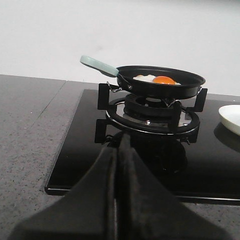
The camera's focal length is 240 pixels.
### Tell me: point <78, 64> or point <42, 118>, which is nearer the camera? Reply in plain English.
Point <78, 64> and point <42, 118> differ in depth, and the closer of them is point <42, 118>.

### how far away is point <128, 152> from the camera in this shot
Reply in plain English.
The picture puts point <128, 152> at a depth of 4.5 inches.

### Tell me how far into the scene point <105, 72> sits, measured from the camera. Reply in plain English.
In this image, the depth of point <105, 72> is roughly 14.3 inches.

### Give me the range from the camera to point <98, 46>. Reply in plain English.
From the lens, point <98, 46> is about 26.8 inches away.

